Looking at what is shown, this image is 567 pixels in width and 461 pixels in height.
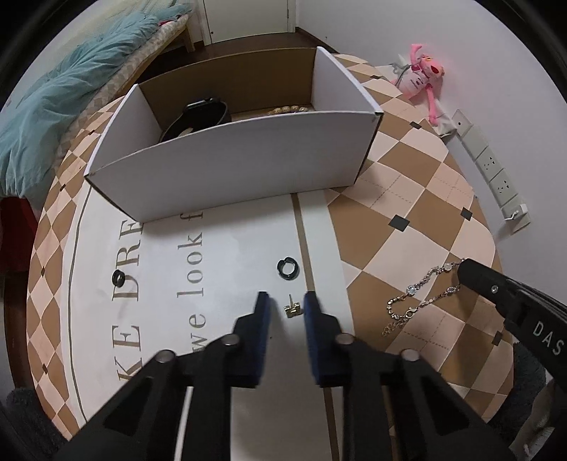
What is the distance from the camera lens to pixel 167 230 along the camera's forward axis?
14.9 centimetres

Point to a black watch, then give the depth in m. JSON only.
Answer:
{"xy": [198, 113], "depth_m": 0.168}

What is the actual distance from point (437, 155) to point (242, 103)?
212 mm

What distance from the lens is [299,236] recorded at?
14.6cm

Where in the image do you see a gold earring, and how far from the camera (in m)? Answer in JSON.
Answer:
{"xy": [293, 309], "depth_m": 0.128}

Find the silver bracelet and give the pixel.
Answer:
[414,301]

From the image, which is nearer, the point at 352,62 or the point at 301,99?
the point at 301,99

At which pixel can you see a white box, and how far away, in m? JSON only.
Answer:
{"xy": [230, 166], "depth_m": 0.118}

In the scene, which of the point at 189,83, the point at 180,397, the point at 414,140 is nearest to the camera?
the point at 180,397

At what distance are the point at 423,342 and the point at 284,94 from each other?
24.9 cm

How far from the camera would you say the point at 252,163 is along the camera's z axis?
120mm

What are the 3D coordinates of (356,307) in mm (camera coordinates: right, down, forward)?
(45, 42, 128)

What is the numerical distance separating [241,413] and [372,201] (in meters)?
0.176

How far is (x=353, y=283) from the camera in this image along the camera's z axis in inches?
5.26

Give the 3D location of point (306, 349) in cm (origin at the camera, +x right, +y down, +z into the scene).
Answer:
(1.3, 6.5, 11.9)

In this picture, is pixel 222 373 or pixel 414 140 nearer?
pixel 222 373

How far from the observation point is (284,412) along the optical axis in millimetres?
103

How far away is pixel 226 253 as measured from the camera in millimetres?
142

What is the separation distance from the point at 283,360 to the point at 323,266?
0.212 feet

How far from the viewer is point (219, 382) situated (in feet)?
0.186

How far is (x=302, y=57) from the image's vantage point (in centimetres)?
14.8
